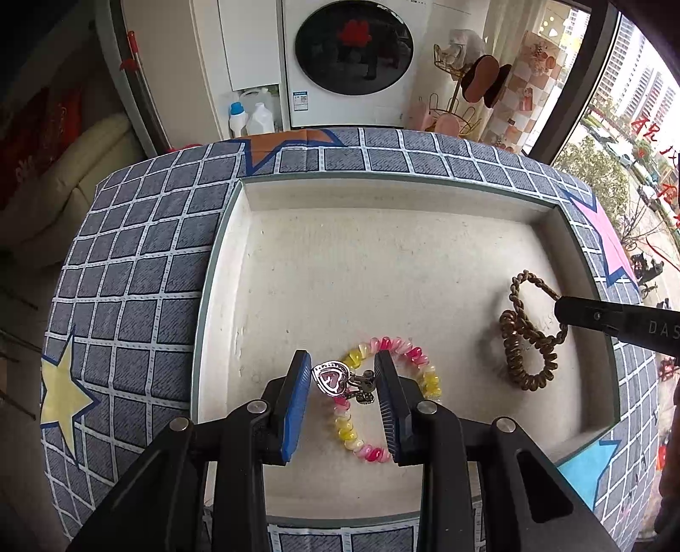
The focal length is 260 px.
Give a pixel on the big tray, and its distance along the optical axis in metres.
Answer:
(221, 255), 0.152 metres

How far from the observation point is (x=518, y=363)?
135mm

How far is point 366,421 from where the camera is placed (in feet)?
0.439

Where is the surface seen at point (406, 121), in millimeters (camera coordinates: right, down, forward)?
(324, -867, 1117)

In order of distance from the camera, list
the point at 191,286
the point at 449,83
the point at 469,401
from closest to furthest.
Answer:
the point at 469,401, the point at 191,286, the point at 449,83

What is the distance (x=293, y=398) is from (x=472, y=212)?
0.682 feet

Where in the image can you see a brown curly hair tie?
[527,365]

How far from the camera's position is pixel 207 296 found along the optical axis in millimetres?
135

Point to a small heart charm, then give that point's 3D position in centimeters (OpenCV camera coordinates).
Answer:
(332,378), at (-0.5, 4.4, 12.5)

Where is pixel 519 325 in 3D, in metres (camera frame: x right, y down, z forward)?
(0.113, 0.022, 0.139)

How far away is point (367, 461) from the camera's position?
0.125 meters

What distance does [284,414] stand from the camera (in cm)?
7.1

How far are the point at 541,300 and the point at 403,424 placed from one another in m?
0.183

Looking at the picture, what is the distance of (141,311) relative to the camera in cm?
16.1

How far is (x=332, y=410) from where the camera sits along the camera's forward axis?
137 mm

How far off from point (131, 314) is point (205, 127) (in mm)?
967

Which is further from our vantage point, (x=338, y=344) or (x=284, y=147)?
(x=284, y=147)

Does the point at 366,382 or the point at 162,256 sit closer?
the point at 366,382

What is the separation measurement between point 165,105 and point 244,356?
1.003m

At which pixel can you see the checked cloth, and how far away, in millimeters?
(128,263), 178 millimeters

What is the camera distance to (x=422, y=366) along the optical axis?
0.143 meters
